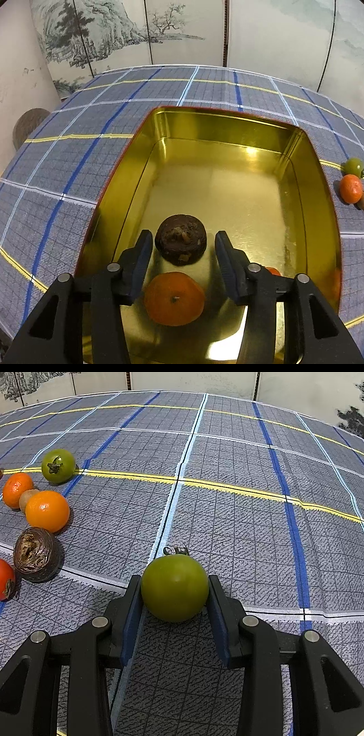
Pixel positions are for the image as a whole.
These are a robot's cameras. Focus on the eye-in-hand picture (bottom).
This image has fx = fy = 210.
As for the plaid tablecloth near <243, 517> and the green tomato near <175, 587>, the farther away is the plaid tablecloth.
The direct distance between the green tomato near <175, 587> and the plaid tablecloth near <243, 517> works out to 0.095m.
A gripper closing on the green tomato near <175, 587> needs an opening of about 0.035m.
